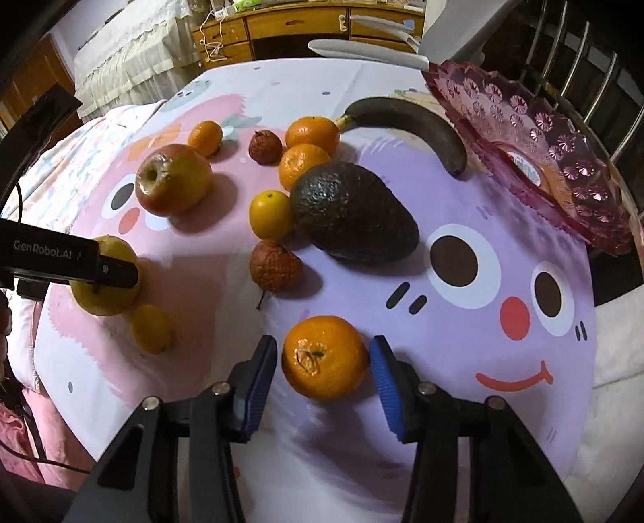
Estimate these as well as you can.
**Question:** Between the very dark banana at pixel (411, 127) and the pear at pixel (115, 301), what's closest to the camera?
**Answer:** the pear

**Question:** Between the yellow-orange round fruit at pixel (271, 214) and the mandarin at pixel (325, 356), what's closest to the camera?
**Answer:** the mandarin

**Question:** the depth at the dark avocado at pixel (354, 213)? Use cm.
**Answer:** 12.9 cm

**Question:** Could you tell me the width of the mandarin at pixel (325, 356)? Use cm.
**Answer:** 4.1 cm

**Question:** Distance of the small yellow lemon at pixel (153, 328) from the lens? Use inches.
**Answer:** 5.3 in

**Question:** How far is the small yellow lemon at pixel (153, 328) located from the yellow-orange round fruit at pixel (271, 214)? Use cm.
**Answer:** 11.1 cm

